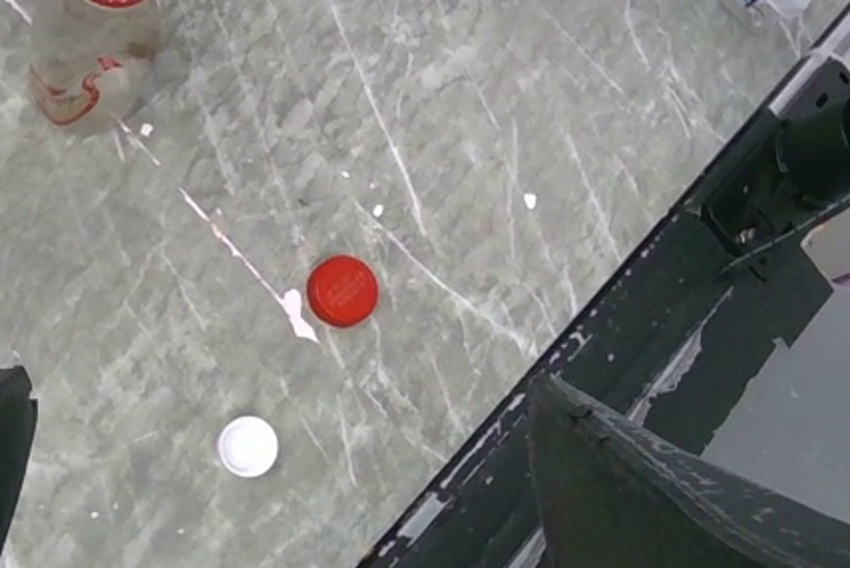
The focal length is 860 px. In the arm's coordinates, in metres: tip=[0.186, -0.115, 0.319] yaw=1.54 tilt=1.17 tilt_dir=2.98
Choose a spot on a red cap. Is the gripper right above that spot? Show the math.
Red cap: at (341, 282)
Going straight down, the gripper lands at: (117, 478)
Offset right in the picture ≈ 0.117 m
Offset up in the picture ≈ 0.111 m
Picture right, in the arm's axes = (cos(yaw), sin(yaw)) = (cos(1.54), sin(1.54)) = (0.031, 1.000)
Picture up, in the arm's axes = (-sin(yaw), cos(yaw)) = (-1.000, 0.031)
Move = offset right · picture right + offset up · picture up = 0.117 · (0.031, 1.000) + 0.111 · (-1.000, 0.031) = (-0.107, 0.120) m
Target = tip + move = (0.186, -0.115) + (-0.107, 0.120) = (0.079, 0.005) m
Length of the move = √((-0.107)² + 0.120²) = 0.161 m
Lined up (within 0.02 m)? 0.161 ≥ 0.02, so no
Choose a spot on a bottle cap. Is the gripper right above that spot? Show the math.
Bottle cap: at (247, 445)
Going straight down, the gripper lands at: (117, 478)
Offset right in the picture ≈ 0.064 m
Offset up in the picture ≈ 0.018 m
Picture right, in the arm's axes = (cos(yaw), sin(yaw)) = (cos(1.54), sin(1.54)) = (0.031, 1.000)
Picture up, in the arm's axes = (-sin(yaw), cos(yaw)) = (-1.000, 0.031)
Move = offset right · picture right + offset up · picture up = 0.064 · (0.031, 1.000) + 0.018 · (-1.000, 0.031) = (-0.016, 0.065) m
Target = tip + move = (0.186, -0.115) + (-0.016, 0.065) = (0.170, -0.050) m
Length of the move = √((-0.016)² + 0.065²) = 0.067 m
Lined up (within 0.02 m)? 0.067 ≥ 0.02, so no
